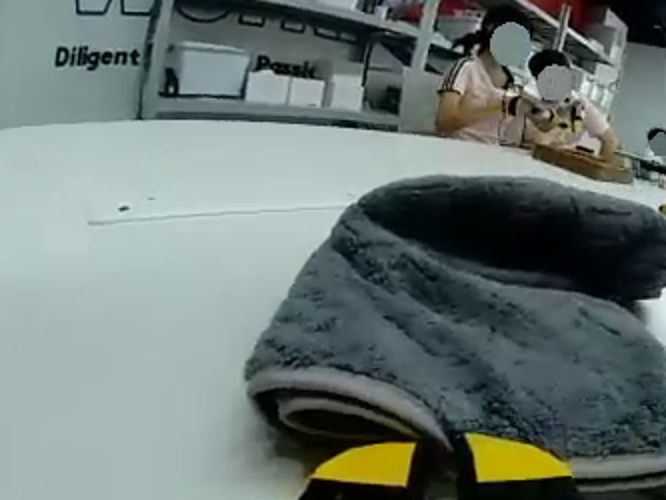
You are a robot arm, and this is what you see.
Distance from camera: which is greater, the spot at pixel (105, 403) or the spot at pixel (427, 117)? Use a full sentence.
Of the spot at pixel (105, 403) and the spot at pixel (427, 117), the one with the larger depth is the spot at pixel (427, 117).
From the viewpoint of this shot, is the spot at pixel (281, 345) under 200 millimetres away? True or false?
True.
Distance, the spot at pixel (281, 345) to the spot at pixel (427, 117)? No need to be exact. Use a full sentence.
The distance of the spot at pixel (281, 345) from the spot at pixel (427, 117) is about 1691 millimetres.
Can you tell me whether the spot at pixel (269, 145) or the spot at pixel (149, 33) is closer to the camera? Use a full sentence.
Comparing the spot at pixel (269, 145) and the spot at pixel (149, 33), the smaller distance from the camera belongs to the spot at pixel (269, 145).
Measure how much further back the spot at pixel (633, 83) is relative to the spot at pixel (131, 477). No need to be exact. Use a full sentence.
The spot at pixel (633, 83) sits deeper in the scene than the spot at pixel (131, 477), by 4512 millimetres.
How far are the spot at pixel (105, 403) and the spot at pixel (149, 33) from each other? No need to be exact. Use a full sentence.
The actual distance between the spot at pixel (105, 403) and the spot at pixel (149, 33) is close to 2549 millimetres.
